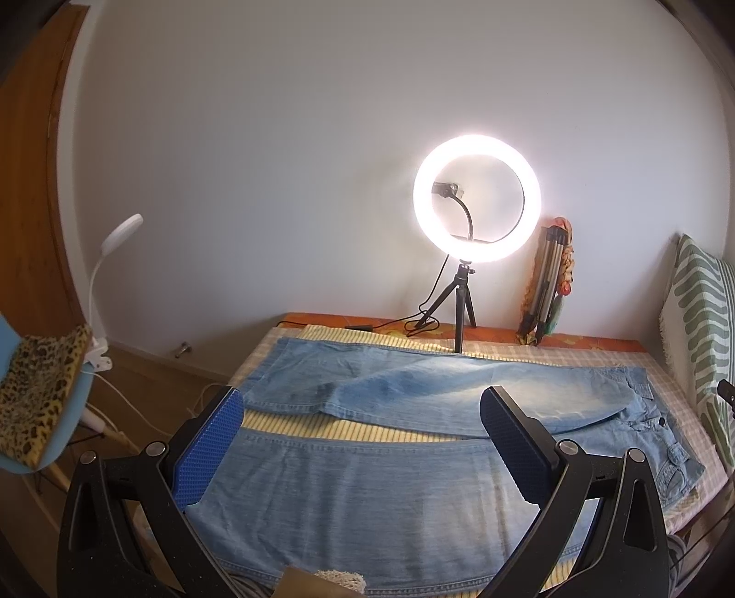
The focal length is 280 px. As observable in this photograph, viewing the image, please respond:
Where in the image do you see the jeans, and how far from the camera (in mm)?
(368, 497), 303 mm

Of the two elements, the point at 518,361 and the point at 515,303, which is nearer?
the point at 518,361

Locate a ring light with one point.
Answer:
(477,199)

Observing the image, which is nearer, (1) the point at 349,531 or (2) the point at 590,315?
(1) the point at 349,531

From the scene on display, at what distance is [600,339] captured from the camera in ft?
2.153

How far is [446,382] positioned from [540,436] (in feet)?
1.465

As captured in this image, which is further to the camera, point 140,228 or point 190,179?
point 140,228

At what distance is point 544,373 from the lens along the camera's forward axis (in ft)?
1.705

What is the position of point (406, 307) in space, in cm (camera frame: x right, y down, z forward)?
(11.1, 0.8, 72.9)

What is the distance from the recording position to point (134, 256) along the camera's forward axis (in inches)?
31.31

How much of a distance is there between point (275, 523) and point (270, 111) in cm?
80.2

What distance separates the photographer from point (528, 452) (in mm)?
67

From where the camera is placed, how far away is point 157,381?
3.009 ft

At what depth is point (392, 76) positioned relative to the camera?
47.2cm

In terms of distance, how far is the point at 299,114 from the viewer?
0.542 metres

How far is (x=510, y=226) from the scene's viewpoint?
1.925 feet

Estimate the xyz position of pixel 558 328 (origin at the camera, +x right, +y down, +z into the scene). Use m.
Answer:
(0.570, 0.068, 0.681)

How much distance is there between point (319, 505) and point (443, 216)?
1.920 ft

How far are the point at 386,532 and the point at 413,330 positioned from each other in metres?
0.486
